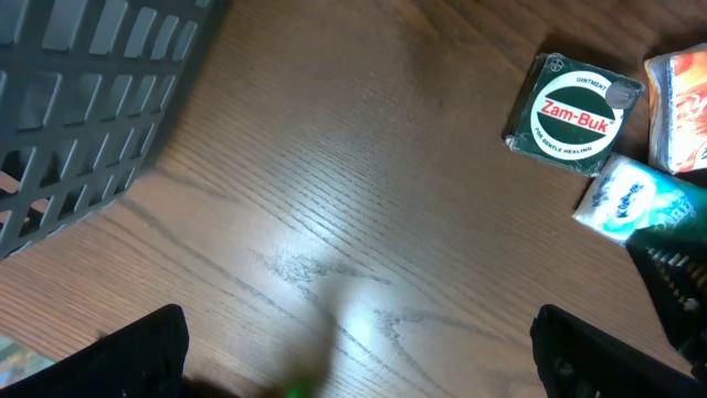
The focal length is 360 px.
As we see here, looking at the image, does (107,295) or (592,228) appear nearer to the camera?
(592,228)

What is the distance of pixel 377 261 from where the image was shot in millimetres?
299

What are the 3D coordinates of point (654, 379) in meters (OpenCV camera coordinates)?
(0.050, 0.030, 0.060)

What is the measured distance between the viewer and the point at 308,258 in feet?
1.008

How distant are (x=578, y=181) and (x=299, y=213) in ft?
0.703

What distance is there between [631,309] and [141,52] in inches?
14.99

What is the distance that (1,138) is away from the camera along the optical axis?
0.445 ft

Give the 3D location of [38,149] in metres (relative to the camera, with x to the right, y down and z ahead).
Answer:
(-0.141, -0.022, 0.158)

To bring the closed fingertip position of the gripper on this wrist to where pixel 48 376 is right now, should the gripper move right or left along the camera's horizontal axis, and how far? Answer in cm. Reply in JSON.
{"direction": "left", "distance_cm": 5.3}

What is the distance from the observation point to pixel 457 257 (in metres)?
0.289

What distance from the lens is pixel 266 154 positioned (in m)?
0.289

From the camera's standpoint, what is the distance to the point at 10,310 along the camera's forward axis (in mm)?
370

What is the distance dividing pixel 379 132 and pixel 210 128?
137mm

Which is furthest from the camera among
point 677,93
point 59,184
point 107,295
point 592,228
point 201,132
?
point 107,295

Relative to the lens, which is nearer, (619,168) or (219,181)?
(619,168)

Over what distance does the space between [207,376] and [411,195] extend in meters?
0.275

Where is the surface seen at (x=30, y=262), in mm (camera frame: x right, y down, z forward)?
(-322, 62, 351)

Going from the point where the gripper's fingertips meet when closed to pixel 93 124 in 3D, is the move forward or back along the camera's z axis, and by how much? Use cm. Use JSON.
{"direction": "forward", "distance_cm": 8.9}

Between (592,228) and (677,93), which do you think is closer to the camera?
(677,93)

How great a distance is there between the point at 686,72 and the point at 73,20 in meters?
0.311

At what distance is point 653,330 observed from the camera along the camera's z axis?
0.282 metres

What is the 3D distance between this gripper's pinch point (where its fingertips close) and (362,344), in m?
0.247

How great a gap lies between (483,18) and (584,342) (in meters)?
0.232

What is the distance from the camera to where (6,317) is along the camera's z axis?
0.373 meters

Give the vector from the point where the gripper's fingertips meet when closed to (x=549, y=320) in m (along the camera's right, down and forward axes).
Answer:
(0.048, -0.005, -0.009)

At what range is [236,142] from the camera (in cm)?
28.9

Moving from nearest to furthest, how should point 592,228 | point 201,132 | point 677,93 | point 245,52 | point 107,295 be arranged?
point 677,93 < point 592,228 < point 245,52 < point 201,132 < point 107,295
